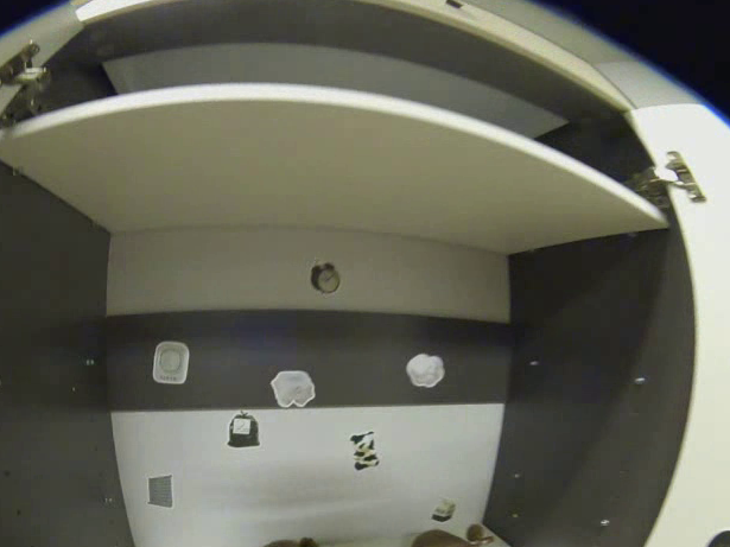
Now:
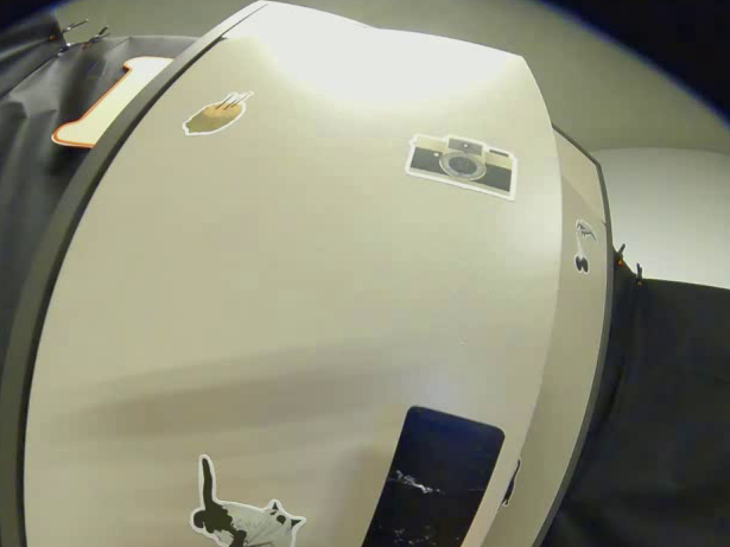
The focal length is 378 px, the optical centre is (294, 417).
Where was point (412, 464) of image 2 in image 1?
moved
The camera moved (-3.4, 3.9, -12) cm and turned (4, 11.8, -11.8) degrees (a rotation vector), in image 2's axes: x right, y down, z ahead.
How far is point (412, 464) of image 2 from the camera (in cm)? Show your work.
Match in image 1: it moved, so can't triangulate
Estimated depth: about 9.7 cm
